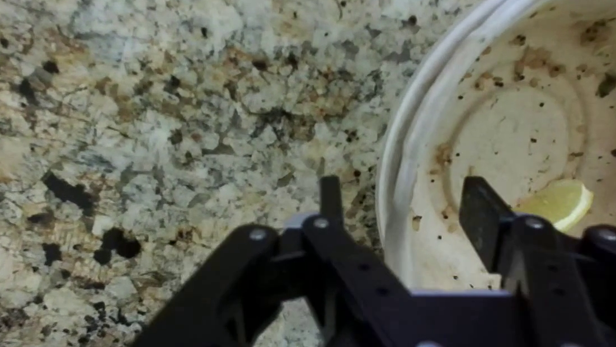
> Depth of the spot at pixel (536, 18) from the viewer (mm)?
185 mm
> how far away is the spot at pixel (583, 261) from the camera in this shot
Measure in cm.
11.2 cm
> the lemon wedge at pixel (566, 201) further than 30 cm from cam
no
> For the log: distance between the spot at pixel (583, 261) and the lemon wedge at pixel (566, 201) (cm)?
14.0 cm
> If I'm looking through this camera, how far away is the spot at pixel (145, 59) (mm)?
220 mm
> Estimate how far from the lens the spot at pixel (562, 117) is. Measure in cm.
22.8 cm
